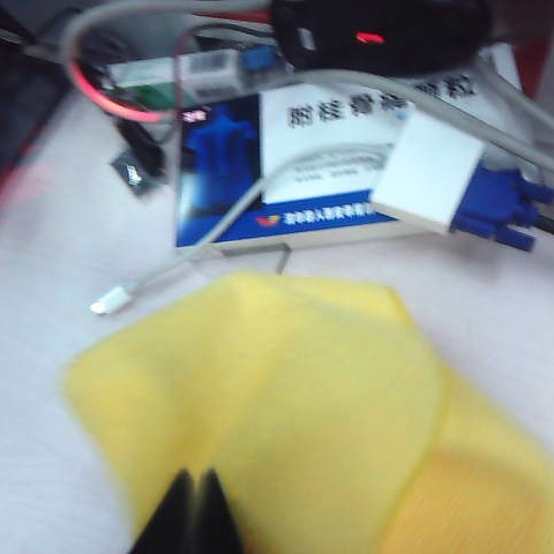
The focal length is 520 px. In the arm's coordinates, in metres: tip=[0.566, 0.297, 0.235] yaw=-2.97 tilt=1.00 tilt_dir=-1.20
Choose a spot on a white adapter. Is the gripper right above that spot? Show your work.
White adapter: at (435, 172)
Spot straight below the gripper: (337, 500)
Gap right in the picture ≈ 0.061 m
Gap up in the picture ≈ 0.148 m
Picture right, in the arm's axes = (cos(yaw), sin(yaw)) = (cos(-2.97), sin(-2.97)) = (-0.985, -0.171)
Picture up, in the arm's axes = (-sin(yaw), cos(yaw)) = (0.171, -0.985)
Move = gap right · picture right + gap up · picture up = 0.061 · (-0.985, -0.171) + 0.148 · (0.171, -0.985) = (-0.035, -0.156) m
New position = tip + move = (0.566, 0.297) + (-0.035, -0.156) = (0.531, 0.141) m
Distance to move = √((-0.035)² + (-0.156)²) = 0.160 m
Lined up (within 0.02 m)? 0.160 ≥ 0.02, so no
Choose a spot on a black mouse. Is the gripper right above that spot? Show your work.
Black mouse: at (376, 29)
Spot straight below the gripper: (337, 500)
Gap right in the picture ≈ 0.041 m
Gap up in the picture ≈ 0.220 m
Picture right, in the arm's axes = (cos(yaw), sin(yaw)) = (cos(-2.97), sin(-2.97)) = (-0.985, -0.171)
Picture up, in the arm's axes = (-sin(yaw), cos(yaw)) = (0.171, -0.985)
Move = gap right · picture right + gap up · picture up = 0.041 · (-0.985, -0.171) + 0.220 · (0.171, -0.985) = (-0.003, -0.224) m
New position = tip + move = (0.566, 0.297) + (-0.003, -0.224) = (0.563, 0.073) m
Distance to move = √((-0.003)² + (-0.224)²) = 0.224 m
Lined up (within 0.02 m)? 0.224 ≥ 0.02, so no
